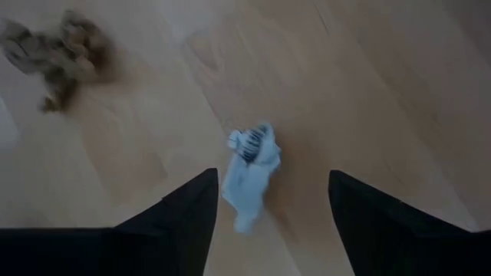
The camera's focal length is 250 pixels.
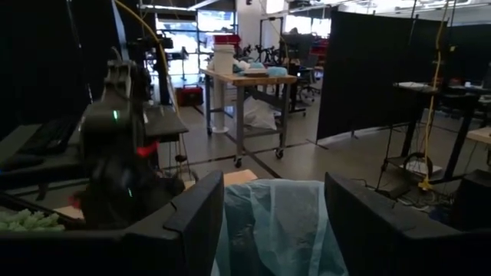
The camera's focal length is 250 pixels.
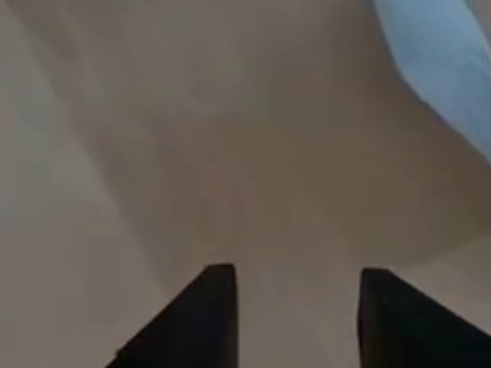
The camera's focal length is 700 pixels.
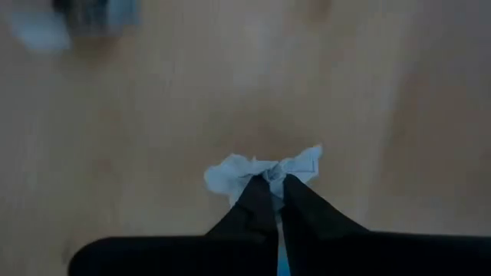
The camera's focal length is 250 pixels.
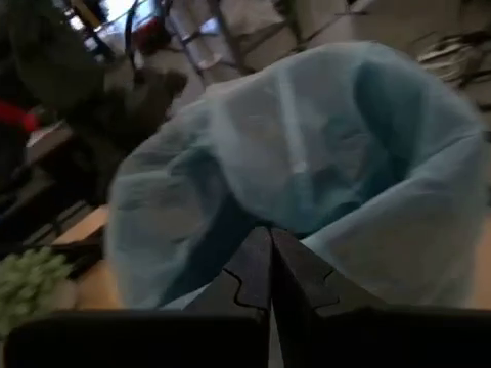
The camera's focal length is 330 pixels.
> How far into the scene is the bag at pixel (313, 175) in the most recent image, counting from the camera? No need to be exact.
26 centimetres
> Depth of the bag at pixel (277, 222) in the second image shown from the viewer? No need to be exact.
33 centimetres
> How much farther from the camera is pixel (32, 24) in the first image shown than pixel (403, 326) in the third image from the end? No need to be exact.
9 centimetres
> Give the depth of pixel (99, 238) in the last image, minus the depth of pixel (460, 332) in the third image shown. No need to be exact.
58 centimetres
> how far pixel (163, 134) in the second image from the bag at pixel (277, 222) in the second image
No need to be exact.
83 centimetres
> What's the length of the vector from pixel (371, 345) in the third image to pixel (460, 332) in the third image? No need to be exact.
2 centimetres
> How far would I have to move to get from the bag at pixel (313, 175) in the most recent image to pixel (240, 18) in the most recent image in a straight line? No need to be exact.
267 centimetres
